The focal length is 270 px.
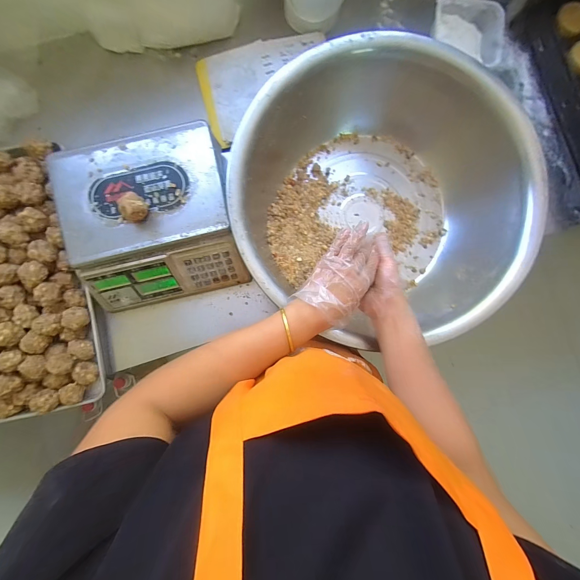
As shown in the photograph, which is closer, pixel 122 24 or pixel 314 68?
pixel 314 68

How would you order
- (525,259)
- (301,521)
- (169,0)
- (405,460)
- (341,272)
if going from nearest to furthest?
(301,521)
(405,460)
(341,272)
(525,259)
(169,0)

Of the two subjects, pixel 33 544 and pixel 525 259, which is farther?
pixel 525 259

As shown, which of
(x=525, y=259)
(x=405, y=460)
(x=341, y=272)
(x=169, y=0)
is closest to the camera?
(x=405, y=460)

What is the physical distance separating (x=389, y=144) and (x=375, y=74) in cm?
15.6

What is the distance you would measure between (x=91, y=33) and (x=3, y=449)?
4.081 feet

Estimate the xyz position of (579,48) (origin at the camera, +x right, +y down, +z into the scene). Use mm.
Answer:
(639, -533, 601)

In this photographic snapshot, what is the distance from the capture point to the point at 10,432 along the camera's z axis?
3.004 feet

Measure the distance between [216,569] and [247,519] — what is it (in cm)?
2.7

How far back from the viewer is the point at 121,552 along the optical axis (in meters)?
0.158

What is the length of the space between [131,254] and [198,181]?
0.632 feet

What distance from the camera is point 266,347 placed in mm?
354

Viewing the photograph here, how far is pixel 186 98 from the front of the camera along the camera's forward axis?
0.670 metres

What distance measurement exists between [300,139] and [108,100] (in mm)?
480

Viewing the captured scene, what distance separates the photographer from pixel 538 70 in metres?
0.660

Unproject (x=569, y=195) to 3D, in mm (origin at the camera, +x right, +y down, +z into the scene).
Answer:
(690, -234, 674)

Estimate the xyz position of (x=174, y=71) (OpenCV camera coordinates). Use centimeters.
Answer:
(-28.1, -53.4, 66.5)

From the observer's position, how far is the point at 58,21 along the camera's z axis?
59.0 centimetres

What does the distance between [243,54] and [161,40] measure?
0.198 m

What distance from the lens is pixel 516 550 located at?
182 millimetres

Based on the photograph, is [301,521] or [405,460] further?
[405,460]

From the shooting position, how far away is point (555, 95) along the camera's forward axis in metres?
0.639

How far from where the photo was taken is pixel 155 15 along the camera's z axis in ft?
2.019
